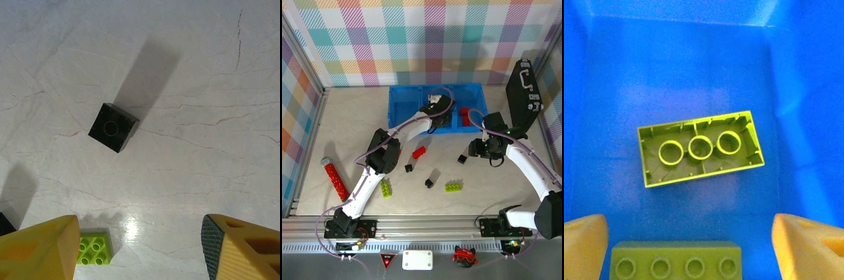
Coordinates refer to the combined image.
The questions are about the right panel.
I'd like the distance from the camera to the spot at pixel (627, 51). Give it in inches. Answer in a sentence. Measured from the camera, the spot at pixel (627, 51) is 6.0 inches away.
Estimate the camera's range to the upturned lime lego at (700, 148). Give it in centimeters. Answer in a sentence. The upturned lime lego at (700, 148) appears at a camera distance of 12.8 centimeters.
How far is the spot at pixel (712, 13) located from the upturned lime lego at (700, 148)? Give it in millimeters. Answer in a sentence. The direct distance between the spot at pixel (712, 13) and the upturned lime lego at (700, 148) works out to 98 millimeters.
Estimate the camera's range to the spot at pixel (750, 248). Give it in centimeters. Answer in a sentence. The estimated depth of the spot at pixel (750, 248) from the camera is 13.2 centimeters.
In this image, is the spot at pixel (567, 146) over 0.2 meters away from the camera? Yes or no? no
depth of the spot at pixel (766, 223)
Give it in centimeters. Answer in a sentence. Seen from the camera, the spot at pixel (766, 223) lies at a depth of 13.7 centimeters.
